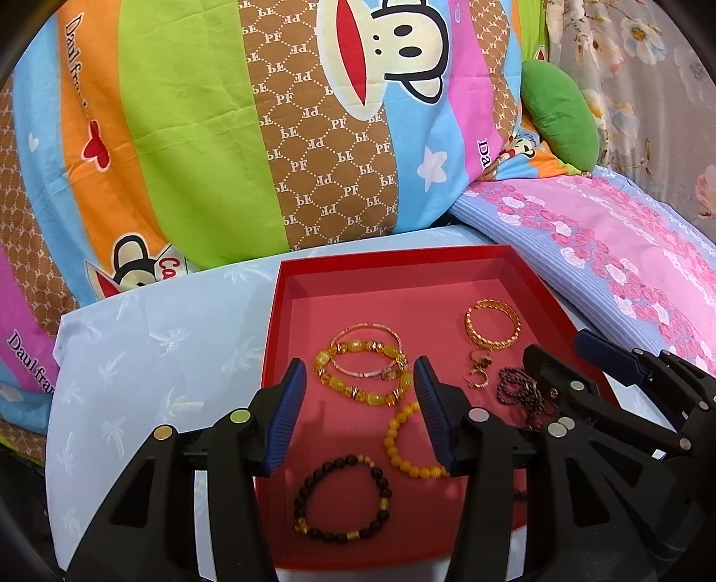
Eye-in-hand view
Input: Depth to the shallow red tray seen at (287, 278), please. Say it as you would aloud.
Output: twenty-six centimetres
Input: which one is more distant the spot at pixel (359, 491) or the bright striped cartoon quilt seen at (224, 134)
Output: the bright striped cartoon quilt seen at (224, 134)
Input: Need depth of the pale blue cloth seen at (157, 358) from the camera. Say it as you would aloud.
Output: twenty-two centimetres
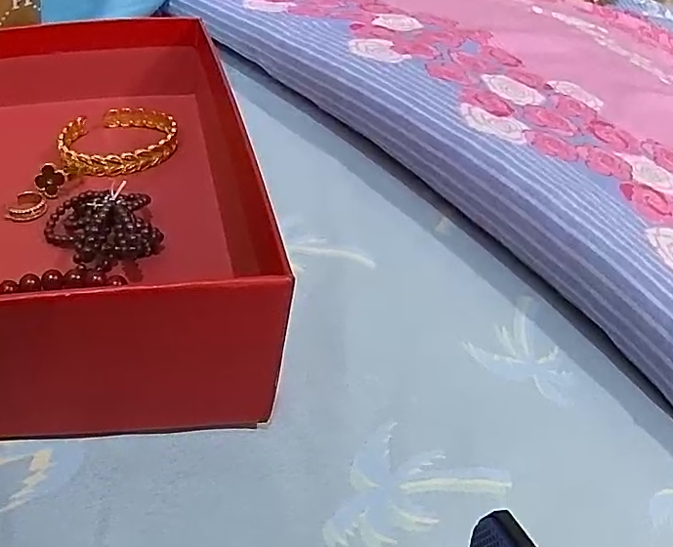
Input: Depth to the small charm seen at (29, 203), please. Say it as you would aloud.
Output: twenty-three centimetres
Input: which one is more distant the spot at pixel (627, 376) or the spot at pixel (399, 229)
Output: the spot at pixel (399, 229)
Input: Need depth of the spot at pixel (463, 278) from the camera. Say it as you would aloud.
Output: twenty-three centimetres
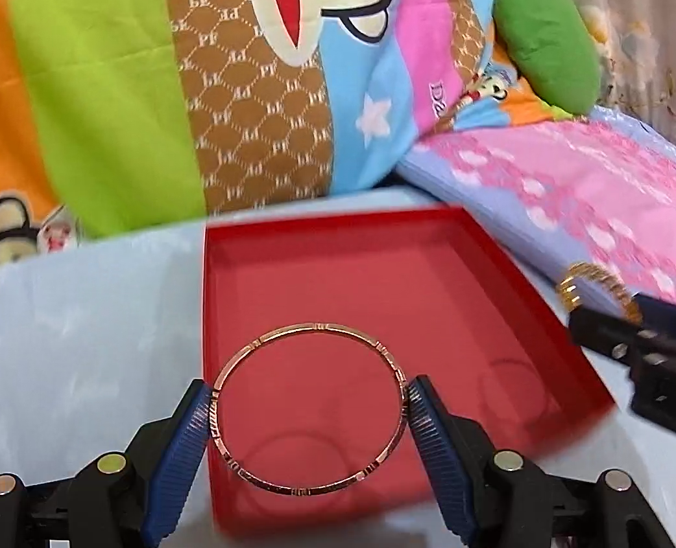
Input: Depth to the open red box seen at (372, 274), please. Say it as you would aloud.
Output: thirty-six centimetres
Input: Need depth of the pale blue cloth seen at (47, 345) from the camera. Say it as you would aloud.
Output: twenty-six centimetres
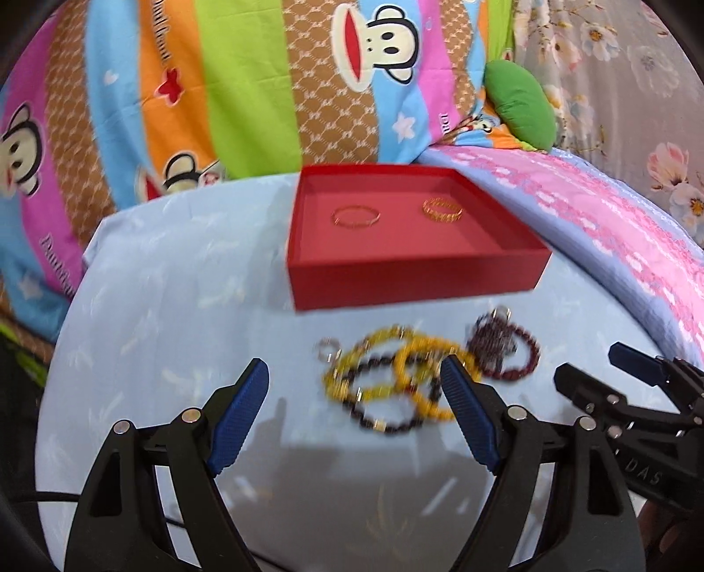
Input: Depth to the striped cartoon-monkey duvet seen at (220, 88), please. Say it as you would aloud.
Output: twenty-nine centimetres
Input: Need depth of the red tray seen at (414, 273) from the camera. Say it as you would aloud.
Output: twenty centimetres
